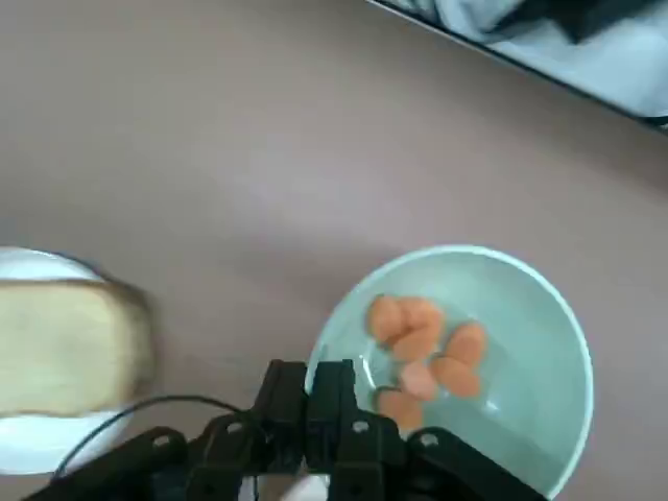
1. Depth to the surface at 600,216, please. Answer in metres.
0.324
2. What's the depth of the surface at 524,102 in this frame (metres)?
0.322
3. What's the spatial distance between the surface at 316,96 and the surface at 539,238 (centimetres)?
21.4
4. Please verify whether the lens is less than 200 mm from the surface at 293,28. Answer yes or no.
no
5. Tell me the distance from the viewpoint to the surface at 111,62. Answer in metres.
0.332
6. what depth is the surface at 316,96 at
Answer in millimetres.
328
